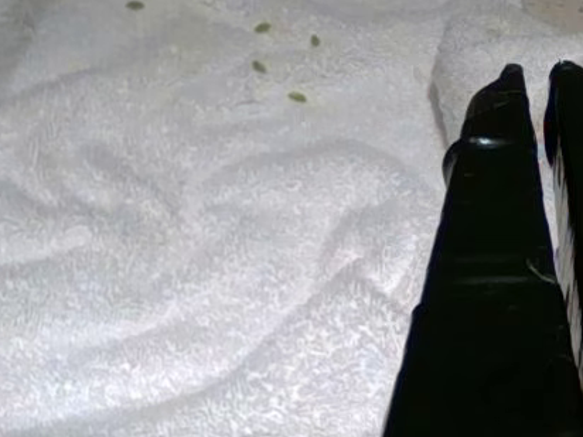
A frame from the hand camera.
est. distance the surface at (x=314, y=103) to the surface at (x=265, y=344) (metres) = 0.121
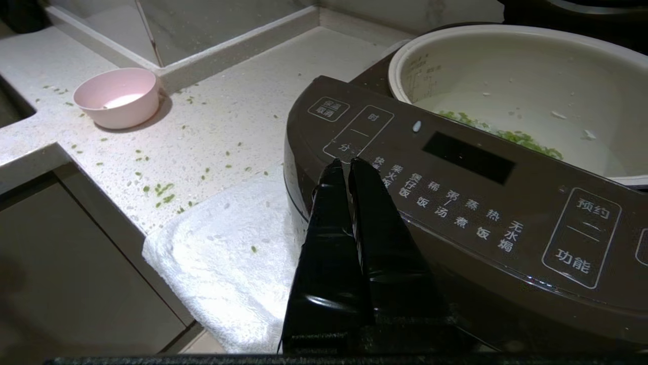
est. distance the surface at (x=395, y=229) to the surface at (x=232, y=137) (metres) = 0.430
